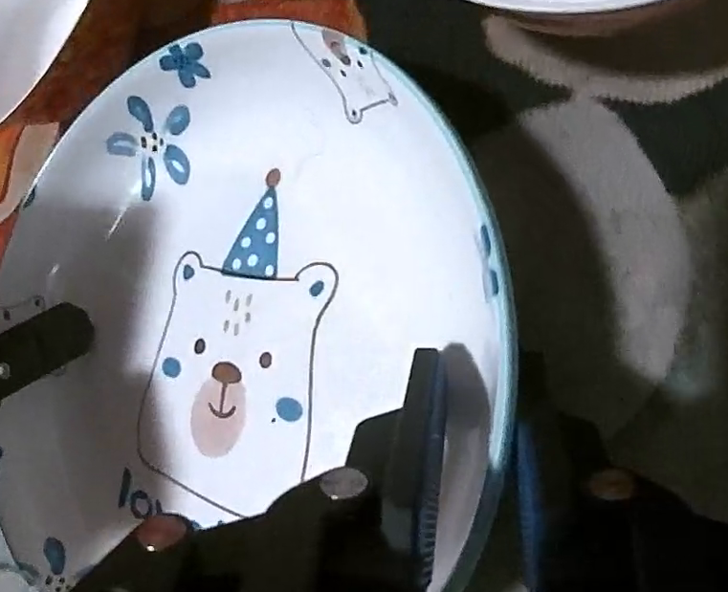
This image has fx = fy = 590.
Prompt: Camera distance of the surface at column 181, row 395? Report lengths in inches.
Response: 6.9

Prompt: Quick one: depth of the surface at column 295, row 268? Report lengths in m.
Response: 0.160

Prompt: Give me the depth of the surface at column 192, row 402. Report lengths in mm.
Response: 172

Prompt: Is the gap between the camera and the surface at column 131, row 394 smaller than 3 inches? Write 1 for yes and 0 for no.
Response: 0

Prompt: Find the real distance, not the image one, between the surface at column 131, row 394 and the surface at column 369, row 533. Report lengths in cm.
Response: 13.2

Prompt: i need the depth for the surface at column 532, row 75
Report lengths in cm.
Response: 14.9

